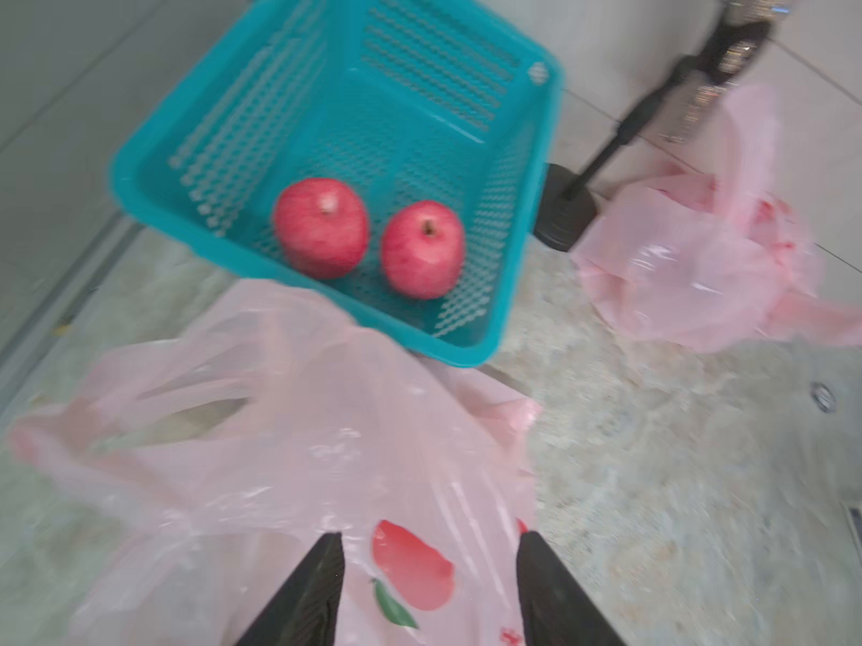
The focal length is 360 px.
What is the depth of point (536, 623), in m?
0.07
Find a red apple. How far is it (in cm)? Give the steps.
Pixel: (319, 218)
Edges: (283, 247), (364, 207)
Size in the image = sqrt((364 - 283)^2 + (247 - 207)^2) = 90 px
Actual size: about 7.0 cm
Depth = focal length * actual size / size in the image = 360 * 7.0 / 90 = 28.0 cm
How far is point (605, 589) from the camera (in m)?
0.32
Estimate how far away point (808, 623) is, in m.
0.38
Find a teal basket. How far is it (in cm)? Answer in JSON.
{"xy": [402, 97], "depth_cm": 43.0}
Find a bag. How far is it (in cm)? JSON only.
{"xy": [700, 270], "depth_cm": 34.2}
